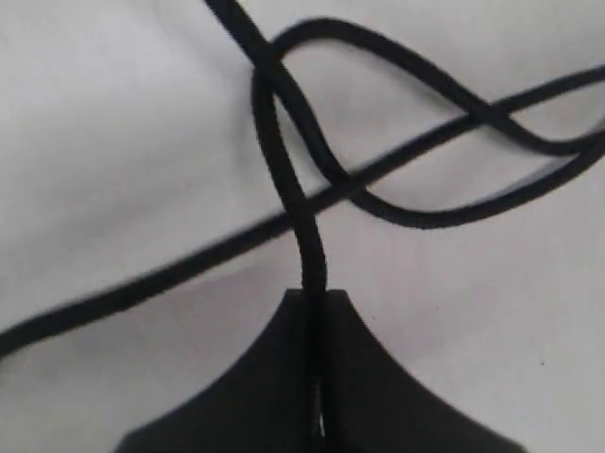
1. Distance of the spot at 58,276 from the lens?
About 14.1 centimetres
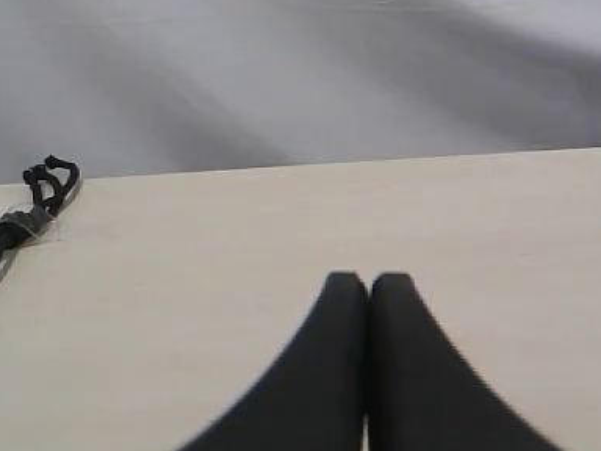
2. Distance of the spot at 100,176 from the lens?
About 102.3 centimetres
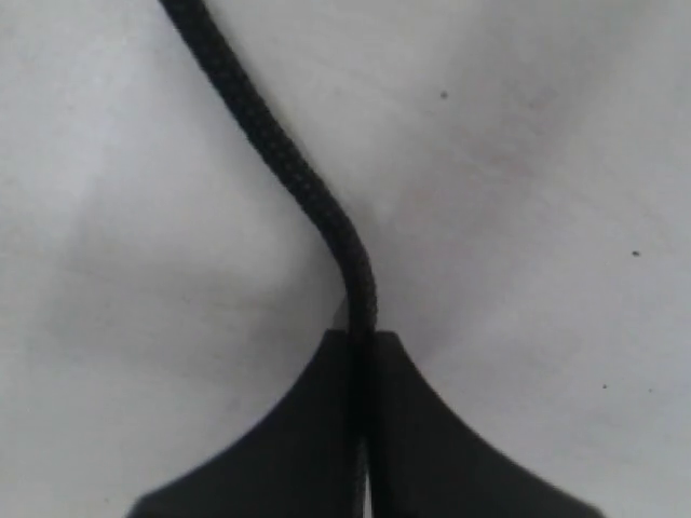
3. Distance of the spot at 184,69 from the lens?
About 10.0 centimetres
